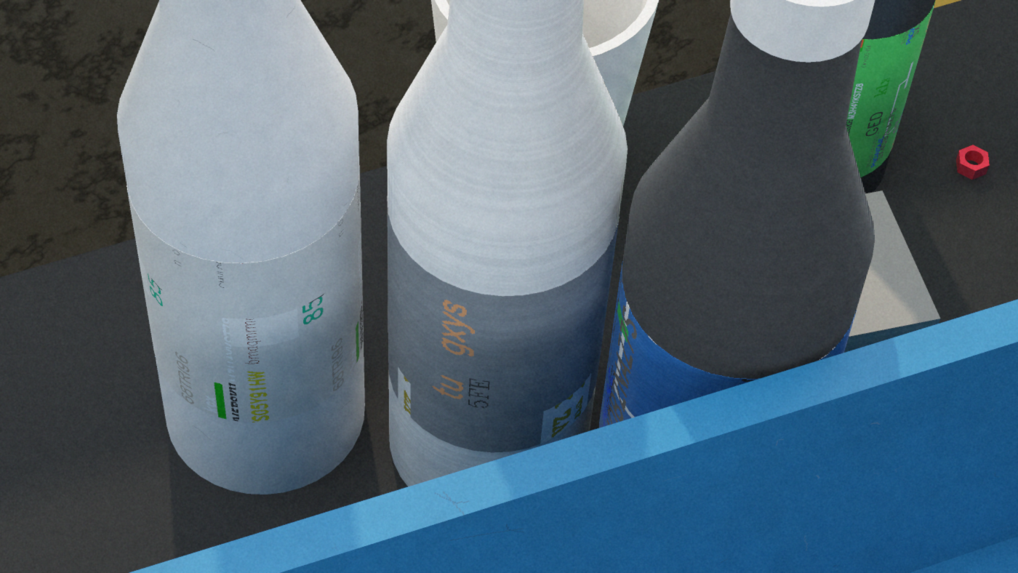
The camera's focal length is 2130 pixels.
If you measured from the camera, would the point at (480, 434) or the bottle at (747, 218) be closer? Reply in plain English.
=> It's the bottle at (747, 218).
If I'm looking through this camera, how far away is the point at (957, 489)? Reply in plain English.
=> It's 58.5cm away.
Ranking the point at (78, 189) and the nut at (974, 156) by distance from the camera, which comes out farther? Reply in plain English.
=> The point at (78, 189).
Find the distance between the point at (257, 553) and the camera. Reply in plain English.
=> It's 48.3cm away.
